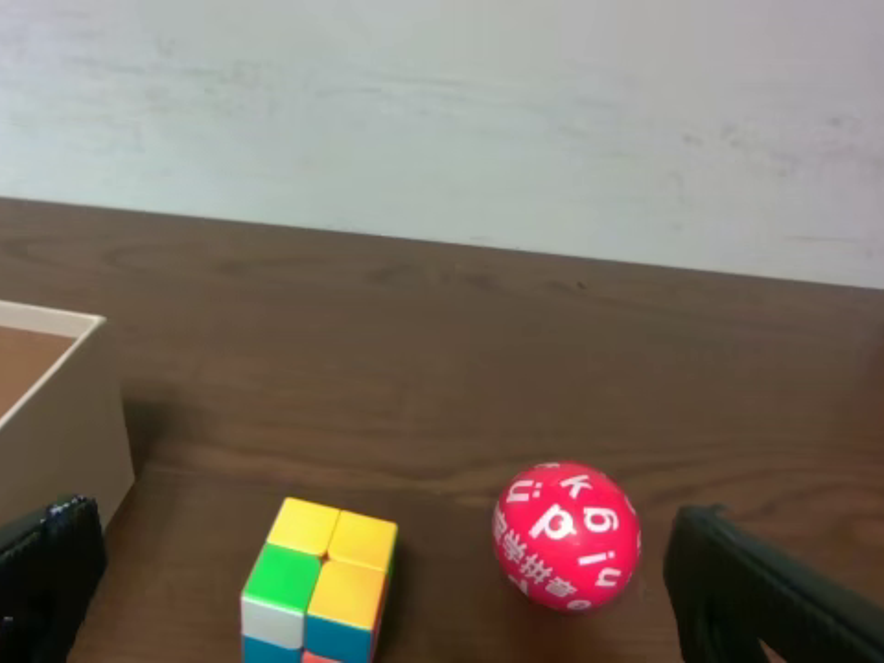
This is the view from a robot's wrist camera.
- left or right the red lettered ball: right
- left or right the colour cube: left
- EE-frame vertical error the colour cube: down: 104 mm
